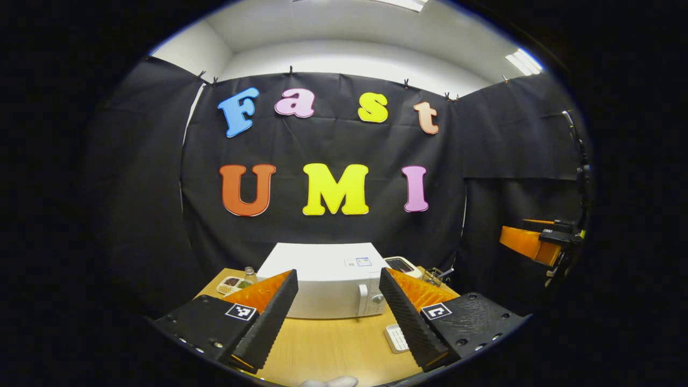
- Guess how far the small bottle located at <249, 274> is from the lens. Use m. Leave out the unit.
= 0.46
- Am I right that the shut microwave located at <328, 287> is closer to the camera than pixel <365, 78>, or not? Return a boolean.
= true
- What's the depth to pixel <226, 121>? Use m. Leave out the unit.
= 0.72
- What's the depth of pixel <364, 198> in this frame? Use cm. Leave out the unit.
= 91
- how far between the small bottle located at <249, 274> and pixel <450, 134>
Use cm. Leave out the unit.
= 142
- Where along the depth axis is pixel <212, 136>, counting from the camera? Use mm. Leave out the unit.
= 699
